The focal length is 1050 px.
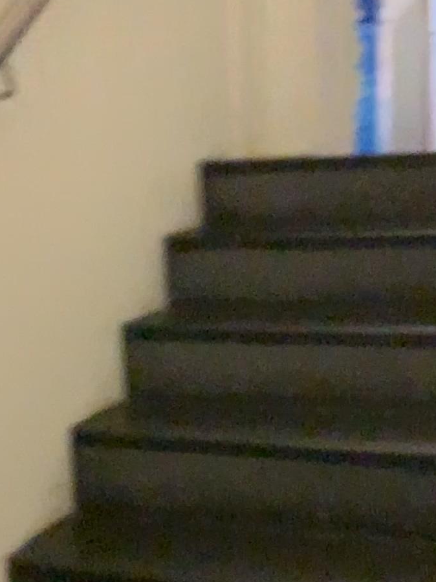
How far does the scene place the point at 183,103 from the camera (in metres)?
2.83

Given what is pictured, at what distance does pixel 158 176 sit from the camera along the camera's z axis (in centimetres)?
266

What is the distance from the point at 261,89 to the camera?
293 centimetres

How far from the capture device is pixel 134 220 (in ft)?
8.24

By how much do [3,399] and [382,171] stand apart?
120cm

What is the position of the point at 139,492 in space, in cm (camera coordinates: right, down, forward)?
(-15, 39, 199)

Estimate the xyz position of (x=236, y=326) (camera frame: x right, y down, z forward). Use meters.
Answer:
(0.04, 0.08, 2.36)

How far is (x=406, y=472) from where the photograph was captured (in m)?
1.88

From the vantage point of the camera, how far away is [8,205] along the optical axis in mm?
1905

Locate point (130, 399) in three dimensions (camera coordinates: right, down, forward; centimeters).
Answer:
(-19, 24, 227)

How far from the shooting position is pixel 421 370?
2.11 meters

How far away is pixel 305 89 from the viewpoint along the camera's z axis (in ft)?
9.64

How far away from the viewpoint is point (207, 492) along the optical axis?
196 cm
